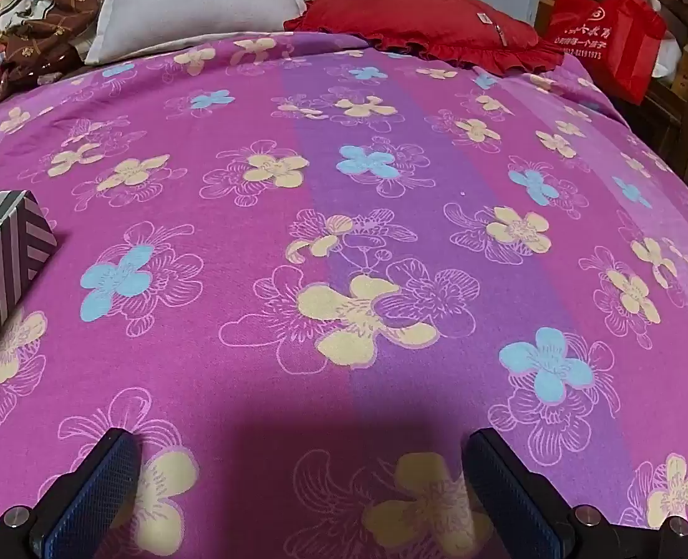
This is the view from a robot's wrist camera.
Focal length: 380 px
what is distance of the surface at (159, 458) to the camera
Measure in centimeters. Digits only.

9.9

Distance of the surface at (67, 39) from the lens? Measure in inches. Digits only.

18.9

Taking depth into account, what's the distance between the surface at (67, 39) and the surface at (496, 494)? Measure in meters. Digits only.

0.853

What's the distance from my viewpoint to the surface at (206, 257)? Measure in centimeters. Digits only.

15.8

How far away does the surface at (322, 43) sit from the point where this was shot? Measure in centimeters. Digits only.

38.5

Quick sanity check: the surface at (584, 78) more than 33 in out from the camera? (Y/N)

N

